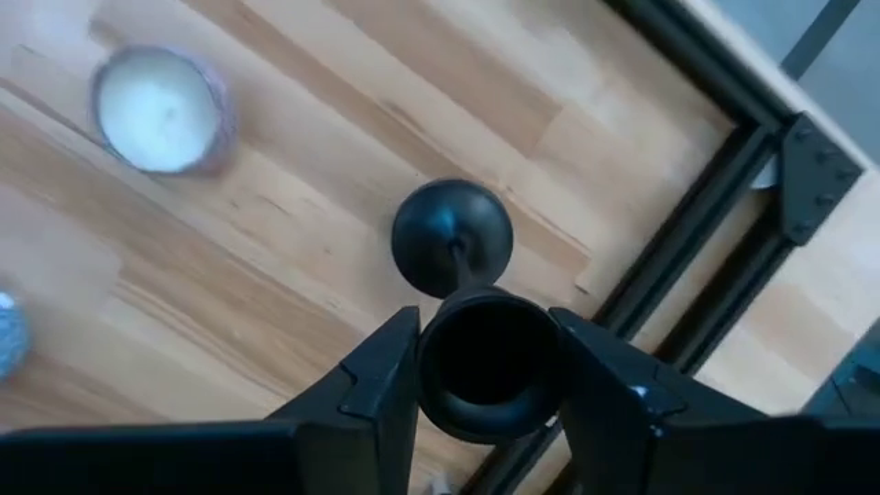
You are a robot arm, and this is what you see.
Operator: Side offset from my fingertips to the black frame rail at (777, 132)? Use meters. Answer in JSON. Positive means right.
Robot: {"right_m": 0.194}
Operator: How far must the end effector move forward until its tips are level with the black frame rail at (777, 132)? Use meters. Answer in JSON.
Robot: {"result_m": 0.186}
